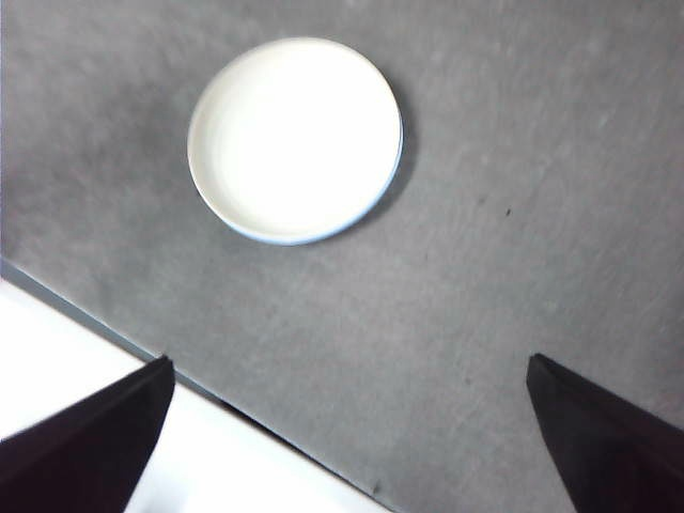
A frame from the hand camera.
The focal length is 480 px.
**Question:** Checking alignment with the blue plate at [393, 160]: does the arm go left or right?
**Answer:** Right.

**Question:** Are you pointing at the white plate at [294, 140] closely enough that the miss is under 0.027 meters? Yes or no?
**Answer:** No.

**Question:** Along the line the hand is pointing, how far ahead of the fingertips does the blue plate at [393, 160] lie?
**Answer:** 32.8 centimeters.

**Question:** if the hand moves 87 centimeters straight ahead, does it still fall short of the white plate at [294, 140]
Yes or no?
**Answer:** No.

